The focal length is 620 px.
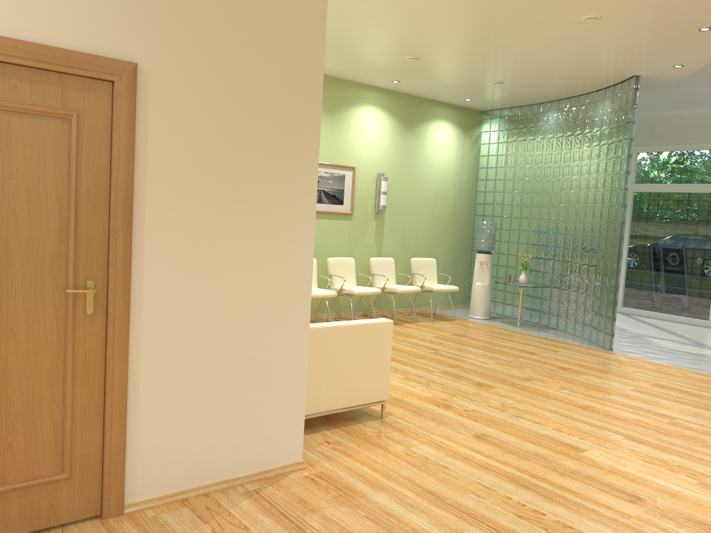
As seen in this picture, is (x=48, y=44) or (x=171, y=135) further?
(x=171, y=135)

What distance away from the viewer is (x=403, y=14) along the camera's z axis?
18.5 ft

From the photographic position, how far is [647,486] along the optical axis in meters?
3.66

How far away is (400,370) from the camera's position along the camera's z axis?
606 cm

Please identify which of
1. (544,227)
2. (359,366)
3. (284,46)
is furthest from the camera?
(544,227)

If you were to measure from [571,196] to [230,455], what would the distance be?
6910 millimetres

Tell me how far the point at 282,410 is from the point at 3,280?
159 cm

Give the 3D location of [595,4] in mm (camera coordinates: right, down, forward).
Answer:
(1987, -2171, 5099)

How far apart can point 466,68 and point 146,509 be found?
245 inches

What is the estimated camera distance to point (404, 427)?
4.43 meters

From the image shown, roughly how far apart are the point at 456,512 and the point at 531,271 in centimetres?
678

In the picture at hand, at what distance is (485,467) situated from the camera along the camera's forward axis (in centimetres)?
379

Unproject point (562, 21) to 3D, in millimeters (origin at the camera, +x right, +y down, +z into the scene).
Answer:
(1879, -2219, 5581)

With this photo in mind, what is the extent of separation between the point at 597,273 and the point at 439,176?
2992mm

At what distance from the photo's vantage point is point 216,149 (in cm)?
307

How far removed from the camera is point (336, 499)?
325 cm

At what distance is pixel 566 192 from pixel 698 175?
9.93ft

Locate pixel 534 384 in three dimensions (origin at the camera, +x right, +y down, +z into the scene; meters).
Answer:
(1.70, 1.12, 5.82)

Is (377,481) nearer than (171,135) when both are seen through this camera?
No

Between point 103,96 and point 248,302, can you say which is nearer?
point 103,96

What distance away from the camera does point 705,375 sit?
6.65m

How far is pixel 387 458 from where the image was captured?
12.6 feet

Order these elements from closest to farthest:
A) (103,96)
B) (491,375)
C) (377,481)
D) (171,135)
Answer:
(103,96) < (171,135) < (377,481) < (491,375)
